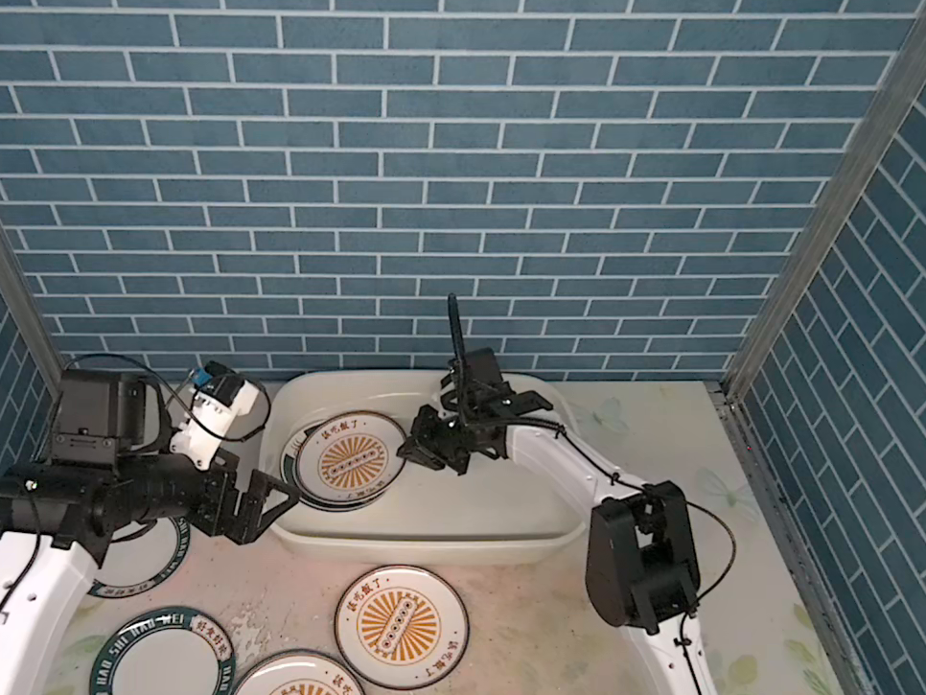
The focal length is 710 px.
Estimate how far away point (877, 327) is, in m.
0.93
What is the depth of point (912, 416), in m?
0.87
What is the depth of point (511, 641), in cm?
93.8
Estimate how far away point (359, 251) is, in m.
1.06
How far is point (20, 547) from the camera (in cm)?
46.9
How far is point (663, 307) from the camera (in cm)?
115.1
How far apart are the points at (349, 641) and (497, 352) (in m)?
0.57
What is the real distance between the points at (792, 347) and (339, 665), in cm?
86.8
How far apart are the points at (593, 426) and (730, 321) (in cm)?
28.1
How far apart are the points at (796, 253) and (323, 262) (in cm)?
71.2
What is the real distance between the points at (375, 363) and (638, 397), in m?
0.47
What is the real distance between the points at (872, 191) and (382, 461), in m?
0.76
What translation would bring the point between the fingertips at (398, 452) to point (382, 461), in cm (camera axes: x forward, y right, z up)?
1.0, -2.3, -1.3
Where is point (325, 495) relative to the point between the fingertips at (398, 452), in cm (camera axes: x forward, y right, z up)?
-2.1, -10.9, -6.3
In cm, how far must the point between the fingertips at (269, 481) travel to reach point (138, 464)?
16.1
